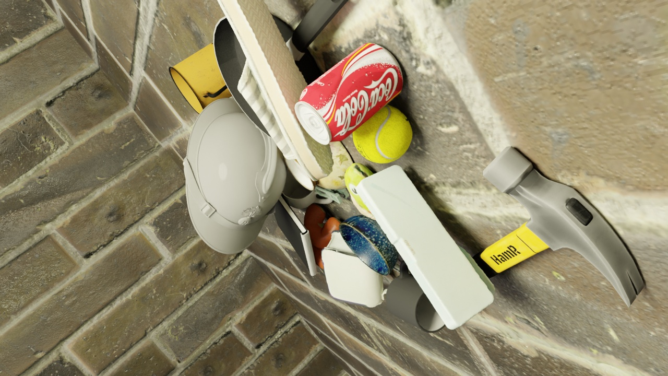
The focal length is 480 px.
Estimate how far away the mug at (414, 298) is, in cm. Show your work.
Endpoints: (400, 264), (442, 328)
Real size ~ 12.8 cm
Apparent size = sqrt((442 - 400)**2 + (328 - 264)**2) = 77 px
Depth = focal length * real size / apparent size = 480 * 12.8 / 77 = 79.8 cm
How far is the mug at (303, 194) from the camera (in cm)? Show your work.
Endpoints: (286, 170), (330, 203)
Real size ~ 10.8 cm
Apparent size = sqrt((330 - 286)**2 + (203 - 170)**2) = 55 px
Depth = focal length * real size / apparent size = 480 * 10.8 / 55 = 94.3 cm
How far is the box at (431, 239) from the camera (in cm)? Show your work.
Endpoints: (372, 175), (473, 316)
Real size ~ 21.2 cm
Apparent size = sqrt((473 - 372)**2 + (316 - 175)**2) = 173 px
Depth = focal length * real size / apparent size = 480 * 21.2 / 173 = 58.8 cm
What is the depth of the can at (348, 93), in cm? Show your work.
Endpoints: (303, 128), (395, 58)
Real size ~ 11.8 cm
Apparent size = sqrt((395 - 303)**2 + (128 - 58)**2) = 116 px
Depth = focal length * real size / apparent size = 480 * 11.8 / 116 = 48.8 cm
